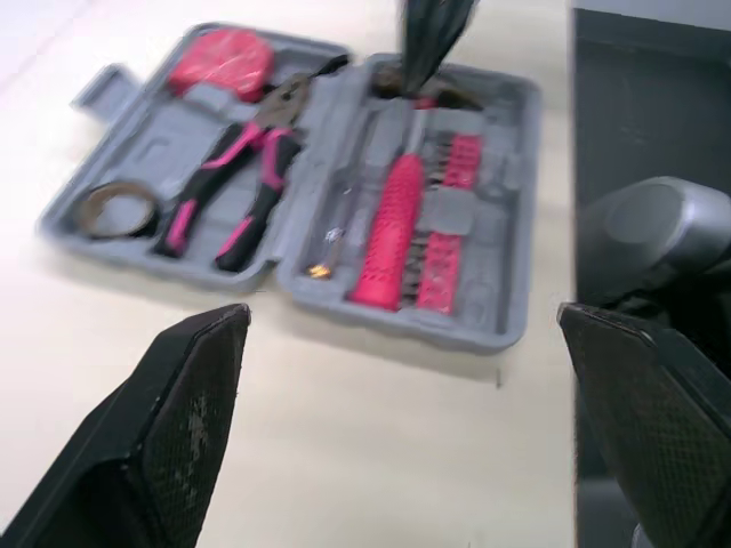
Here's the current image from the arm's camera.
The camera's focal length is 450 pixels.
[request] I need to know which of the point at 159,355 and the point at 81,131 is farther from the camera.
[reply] the point at 81,131
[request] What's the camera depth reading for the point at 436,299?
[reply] 212 millimeters
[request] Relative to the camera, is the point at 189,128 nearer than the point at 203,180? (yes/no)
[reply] no
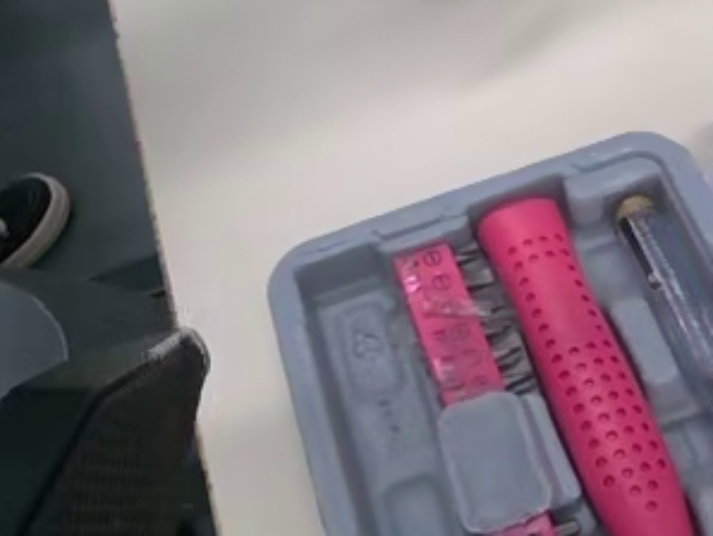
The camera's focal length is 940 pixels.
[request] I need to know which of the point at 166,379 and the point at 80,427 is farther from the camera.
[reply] the point at 166,379
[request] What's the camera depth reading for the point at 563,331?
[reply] 228 millimeters
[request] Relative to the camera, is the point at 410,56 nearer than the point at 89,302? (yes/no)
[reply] yes
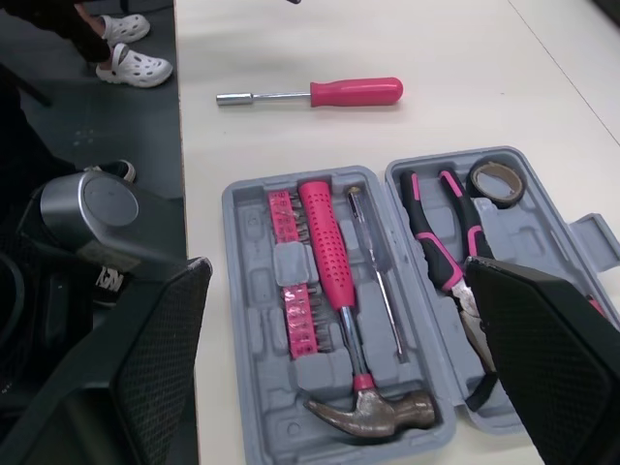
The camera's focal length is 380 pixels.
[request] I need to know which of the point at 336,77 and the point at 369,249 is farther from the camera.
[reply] the point at 336,77
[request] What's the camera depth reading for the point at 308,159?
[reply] 327 millimeters
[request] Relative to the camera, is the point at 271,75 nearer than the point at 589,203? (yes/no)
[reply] no
